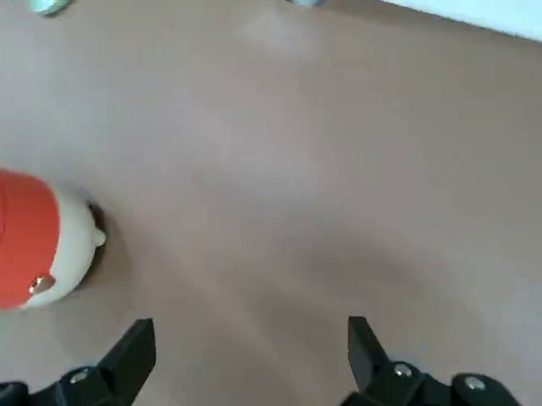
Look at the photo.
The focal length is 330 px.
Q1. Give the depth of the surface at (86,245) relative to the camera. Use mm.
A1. 472 mm

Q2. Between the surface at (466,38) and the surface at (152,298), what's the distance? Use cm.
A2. 48.0 cm

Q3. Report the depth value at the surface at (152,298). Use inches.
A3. 17.5 in

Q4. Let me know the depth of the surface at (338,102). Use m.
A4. 0.380 m

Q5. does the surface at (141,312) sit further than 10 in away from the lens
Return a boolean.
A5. True

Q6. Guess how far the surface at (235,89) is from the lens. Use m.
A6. 0.455 m

